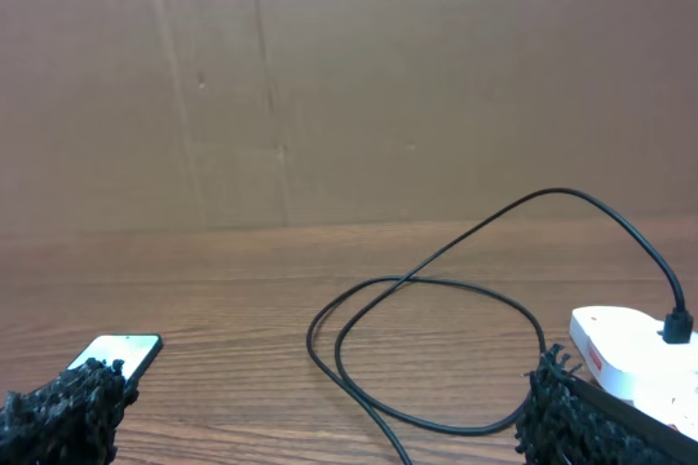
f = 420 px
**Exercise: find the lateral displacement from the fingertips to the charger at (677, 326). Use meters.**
0.223 right

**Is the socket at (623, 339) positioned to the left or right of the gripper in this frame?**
right

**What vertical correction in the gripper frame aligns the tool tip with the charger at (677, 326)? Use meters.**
0.095 down

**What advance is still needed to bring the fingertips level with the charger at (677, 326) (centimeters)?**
14.7

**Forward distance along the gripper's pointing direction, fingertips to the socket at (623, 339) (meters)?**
0.155

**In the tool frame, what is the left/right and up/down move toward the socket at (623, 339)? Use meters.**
0.198 right, then 0.112 down

